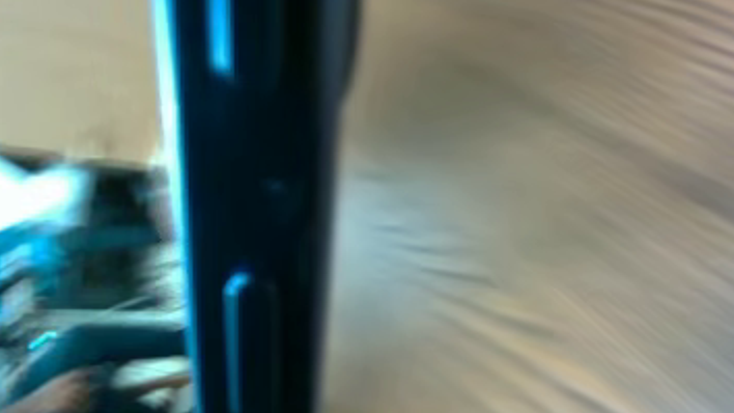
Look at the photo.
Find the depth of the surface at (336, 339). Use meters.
~0.493 m

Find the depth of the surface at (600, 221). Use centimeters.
~31.2 cm

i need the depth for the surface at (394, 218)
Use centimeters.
~44.7 cm

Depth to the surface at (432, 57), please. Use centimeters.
~43.1 cm

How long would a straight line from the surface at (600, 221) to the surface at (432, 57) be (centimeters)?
~16.7 cm

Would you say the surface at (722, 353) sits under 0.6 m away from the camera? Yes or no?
yes

